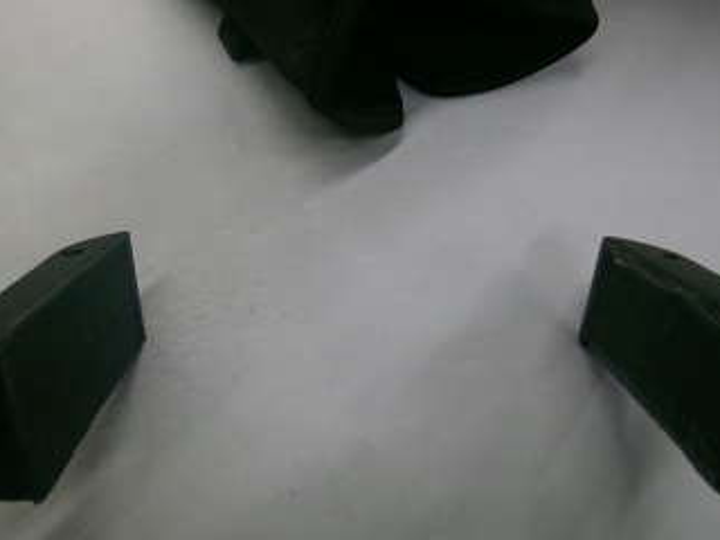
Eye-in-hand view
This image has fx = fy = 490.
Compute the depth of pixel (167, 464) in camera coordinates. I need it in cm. The estimated depth of pixel (167, 464) from the camera is 8.5 centimetres.
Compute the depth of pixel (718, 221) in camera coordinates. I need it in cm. The estimated depth of pixel (718, 221) from the camera is 11.9 centimetres.
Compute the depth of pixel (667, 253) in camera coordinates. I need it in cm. The estimated depth of pixel (667, 253) from the camera is 8.4 centimetres.
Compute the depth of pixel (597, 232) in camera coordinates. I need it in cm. The estimated depth of pixel (597, 232) from the camera is 11.5 centimetres.
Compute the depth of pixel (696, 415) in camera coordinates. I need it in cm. The estimated depth of pixel (696, 415) from the camera is 6.9 centimetres.
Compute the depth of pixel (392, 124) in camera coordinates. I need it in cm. The estimated depth of pixel (392, 124) from the camera is 11.9 centimetres.
